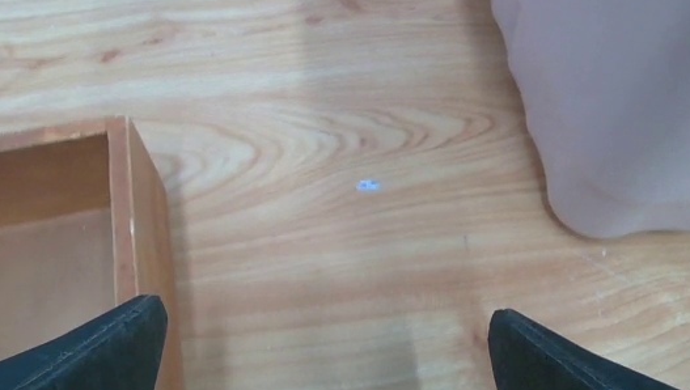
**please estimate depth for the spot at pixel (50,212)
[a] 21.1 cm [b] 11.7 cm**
[a]

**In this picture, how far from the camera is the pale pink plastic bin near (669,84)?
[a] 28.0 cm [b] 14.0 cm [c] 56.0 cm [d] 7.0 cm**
[b]

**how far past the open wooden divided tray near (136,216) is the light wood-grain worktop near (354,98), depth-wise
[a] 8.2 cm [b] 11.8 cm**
[a]

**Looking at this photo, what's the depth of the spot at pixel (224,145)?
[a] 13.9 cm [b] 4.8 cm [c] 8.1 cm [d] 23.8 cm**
[d]

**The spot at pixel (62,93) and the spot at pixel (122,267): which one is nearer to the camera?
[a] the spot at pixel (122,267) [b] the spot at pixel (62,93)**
[a]

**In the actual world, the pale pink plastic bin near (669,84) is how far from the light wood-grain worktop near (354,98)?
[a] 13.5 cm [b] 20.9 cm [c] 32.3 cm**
[a]

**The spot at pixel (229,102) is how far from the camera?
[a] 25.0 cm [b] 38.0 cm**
[a]

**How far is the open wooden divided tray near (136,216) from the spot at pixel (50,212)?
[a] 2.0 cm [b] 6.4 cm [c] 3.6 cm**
[b]

